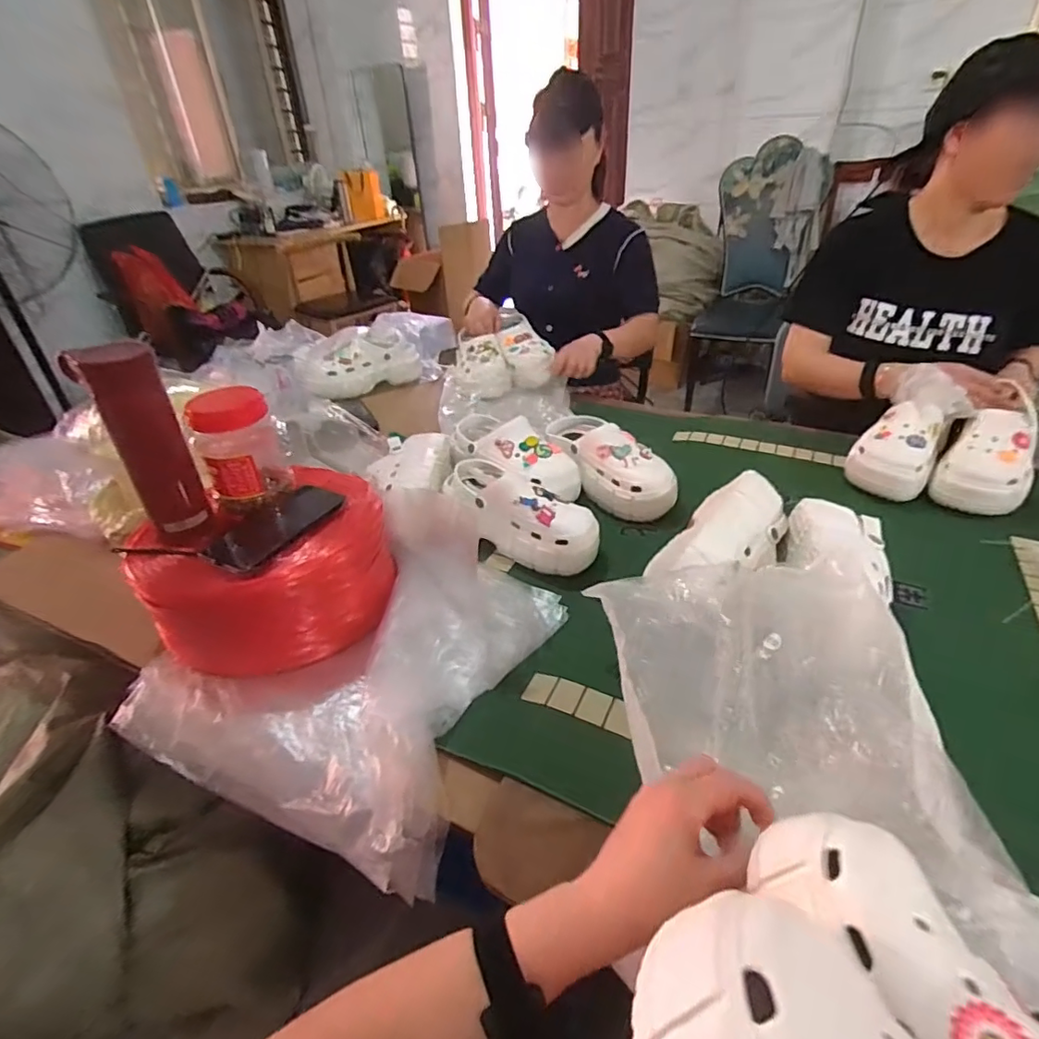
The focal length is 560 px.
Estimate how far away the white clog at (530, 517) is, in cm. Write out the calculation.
Edge pixels: (444, 481), (597, 557)
Physical span ≈ 24.1 cm
Span in the image = √((597 - 444)² + (557 - 481)²) = 171 px
Depth = focal length · physical span / span in the image = 560 · 24.1 / 171 = 78.9 cm
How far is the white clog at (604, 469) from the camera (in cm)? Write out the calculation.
Edge pixels: (554, 421), (666, 514)
Physical span ≈ 23.1 cm
Span in the image = √((666 - 554)² + (514 - 421)²) = 146 px
Depth = focal length · physical span / span in the image = 560 · 23.1 / 146 = 88.6 cm
